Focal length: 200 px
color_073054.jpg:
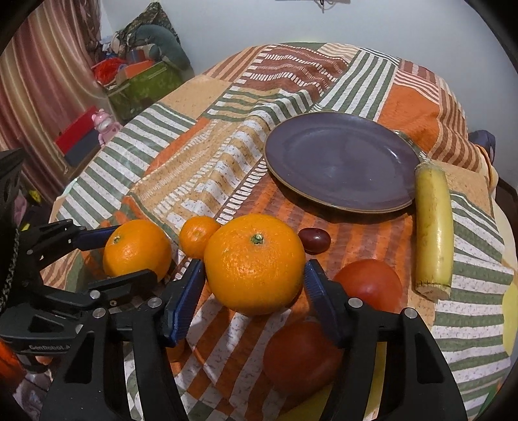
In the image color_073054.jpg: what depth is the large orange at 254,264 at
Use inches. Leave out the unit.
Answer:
3.9
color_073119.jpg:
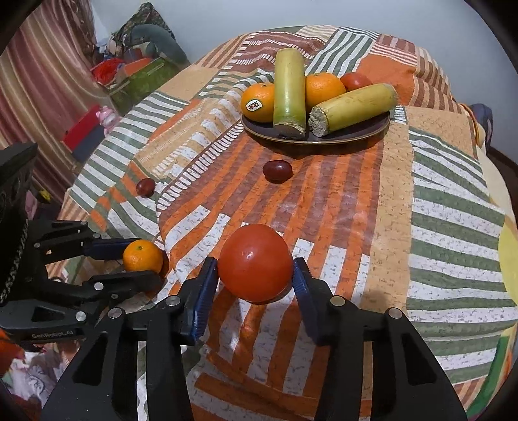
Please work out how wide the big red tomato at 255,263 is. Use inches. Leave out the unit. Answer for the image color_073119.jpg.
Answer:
1.7
